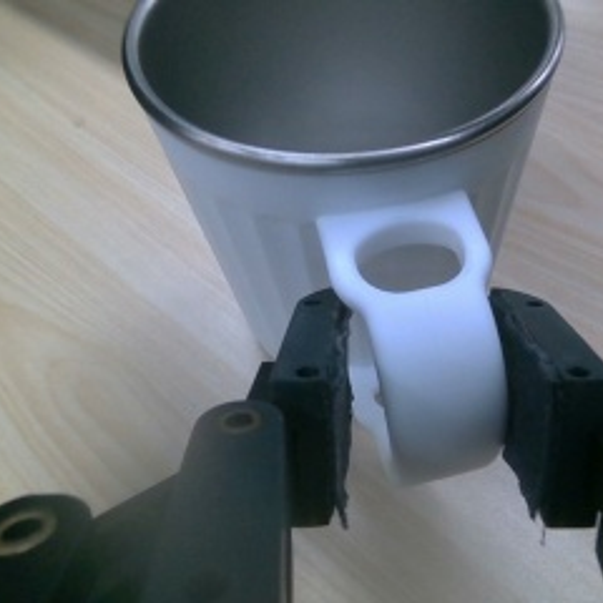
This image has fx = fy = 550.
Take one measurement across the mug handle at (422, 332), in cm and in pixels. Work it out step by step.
Real span ≈ 4.8 cm
Edges: (396, 206), (453, 474)
Span in pixels = √((453 − 396)² + (474 − 206)²) = 274 px
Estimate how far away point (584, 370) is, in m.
0.07
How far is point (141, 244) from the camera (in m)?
0.21
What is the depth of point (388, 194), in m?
0.10
